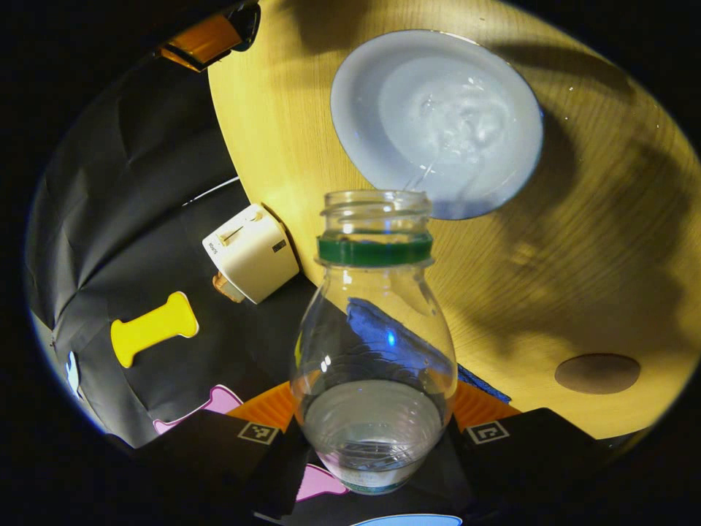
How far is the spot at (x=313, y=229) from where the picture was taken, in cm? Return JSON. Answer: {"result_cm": 35.6}
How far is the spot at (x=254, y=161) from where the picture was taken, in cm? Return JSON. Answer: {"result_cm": 34.4}
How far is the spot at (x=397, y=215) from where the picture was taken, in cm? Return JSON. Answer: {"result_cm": 7.5}
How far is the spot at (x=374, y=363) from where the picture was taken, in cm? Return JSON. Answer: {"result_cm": 7.5}
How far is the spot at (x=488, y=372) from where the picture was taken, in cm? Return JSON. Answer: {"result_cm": 24.5}
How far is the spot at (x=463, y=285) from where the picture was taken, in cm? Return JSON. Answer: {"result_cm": 18.6}
